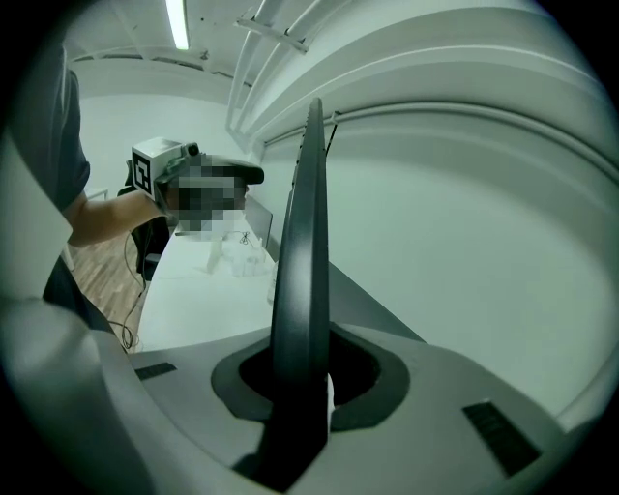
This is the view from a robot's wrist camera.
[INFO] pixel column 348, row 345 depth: 6.9 cm
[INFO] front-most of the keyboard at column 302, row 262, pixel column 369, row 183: The keyboard at column 302, row 262
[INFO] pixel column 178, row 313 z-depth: 35.1 cm
